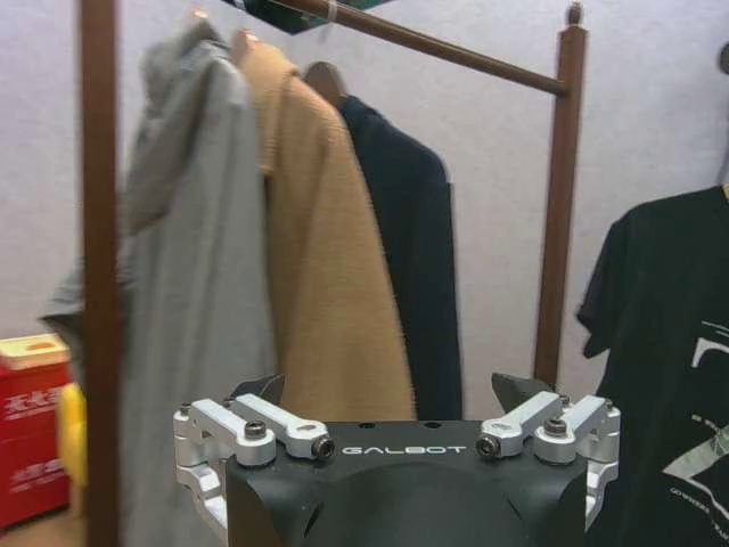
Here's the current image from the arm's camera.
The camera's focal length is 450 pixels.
| d(the point at [483, 203], the point at [509, 251]) (millimeters) | 144 |
| depth reading for the point at [509, 251] (millimeters) | 1183 |
| the point at [483, 203] camera distance (millimeters) | 1181 |
